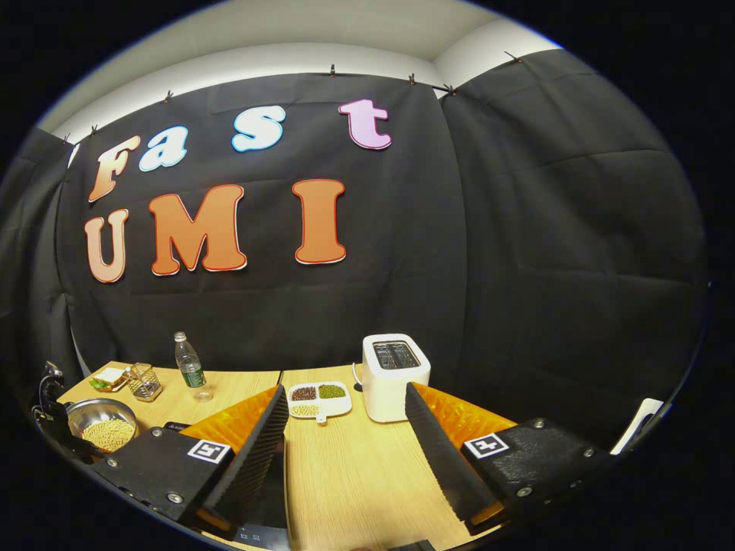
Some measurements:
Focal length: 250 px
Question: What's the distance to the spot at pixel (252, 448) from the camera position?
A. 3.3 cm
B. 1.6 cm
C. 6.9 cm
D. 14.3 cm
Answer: C

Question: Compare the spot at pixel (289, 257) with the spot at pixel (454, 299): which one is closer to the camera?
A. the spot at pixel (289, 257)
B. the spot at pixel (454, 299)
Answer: A

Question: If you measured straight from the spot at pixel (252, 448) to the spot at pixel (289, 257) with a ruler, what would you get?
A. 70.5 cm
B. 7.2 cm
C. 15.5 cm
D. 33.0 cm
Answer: A

